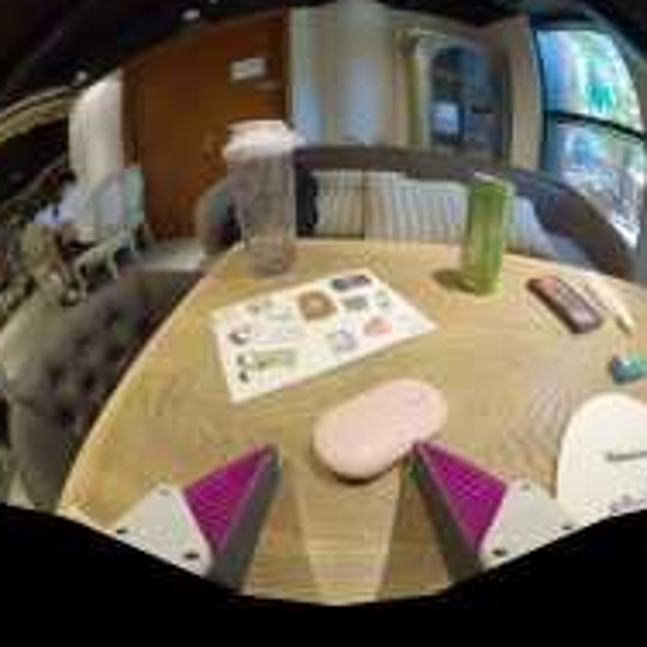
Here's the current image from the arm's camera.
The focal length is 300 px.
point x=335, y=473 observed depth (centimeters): 17.5
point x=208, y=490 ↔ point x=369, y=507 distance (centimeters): 11.2
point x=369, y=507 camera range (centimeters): 16.4
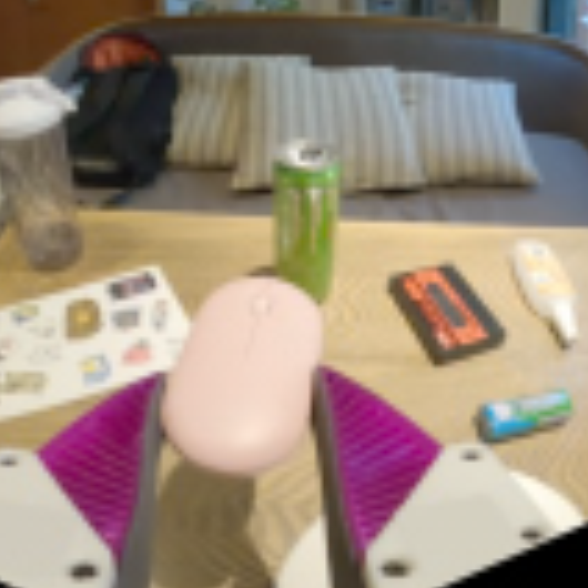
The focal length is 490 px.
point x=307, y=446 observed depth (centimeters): 35.4
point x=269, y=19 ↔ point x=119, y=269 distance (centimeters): 114.0
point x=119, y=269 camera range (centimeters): 51.0
